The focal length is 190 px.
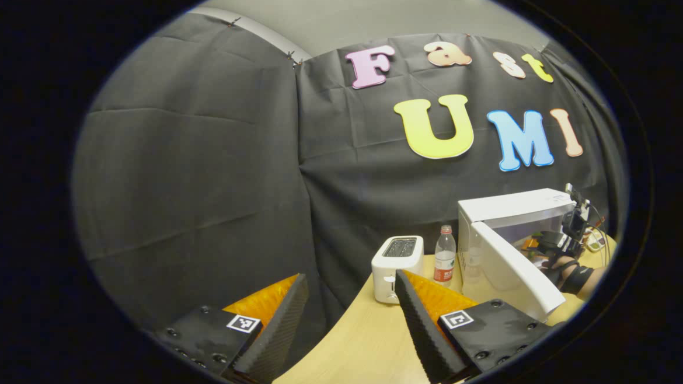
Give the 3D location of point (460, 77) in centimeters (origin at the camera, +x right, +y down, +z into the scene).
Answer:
(61.3, -68.0, 64.2)

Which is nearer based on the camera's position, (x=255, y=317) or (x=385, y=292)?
(x=255, y=317)

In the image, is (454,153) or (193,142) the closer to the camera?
(193,142)

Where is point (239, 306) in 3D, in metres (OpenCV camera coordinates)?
(-0.064, 0.080, 0.081)

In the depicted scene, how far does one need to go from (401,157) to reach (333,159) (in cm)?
31.8

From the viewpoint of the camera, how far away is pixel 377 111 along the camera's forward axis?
2.682ft

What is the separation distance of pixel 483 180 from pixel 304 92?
1.087 m

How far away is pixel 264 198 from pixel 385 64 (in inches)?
40.35

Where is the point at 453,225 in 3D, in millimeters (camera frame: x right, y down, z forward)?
(488, 168, 698)

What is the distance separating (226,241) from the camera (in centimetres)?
51.0

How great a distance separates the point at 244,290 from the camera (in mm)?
513

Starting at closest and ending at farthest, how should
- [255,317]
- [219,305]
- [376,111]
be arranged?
1. [255,317]
2. [219,305]
3. [376,111]

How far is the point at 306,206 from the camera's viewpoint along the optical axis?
88.7 centimetres

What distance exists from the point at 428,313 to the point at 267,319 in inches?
3.51

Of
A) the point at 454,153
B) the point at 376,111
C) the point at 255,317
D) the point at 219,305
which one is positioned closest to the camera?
the point at 255,317

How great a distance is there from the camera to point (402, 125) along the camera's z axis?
0.768 metres

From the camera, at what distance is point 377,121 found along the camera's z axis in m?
0.813

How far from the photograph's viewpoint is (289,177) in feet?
2.701

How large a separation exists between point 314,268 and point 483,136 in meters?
1.068

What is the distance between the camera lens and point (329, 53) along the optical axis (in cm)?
94.4

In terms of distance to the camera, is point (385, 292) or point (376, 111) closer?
point (385, 292)

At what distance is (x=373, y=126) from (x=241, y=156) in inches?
23.42

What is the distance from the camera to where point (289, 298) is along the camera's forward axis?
0.101m
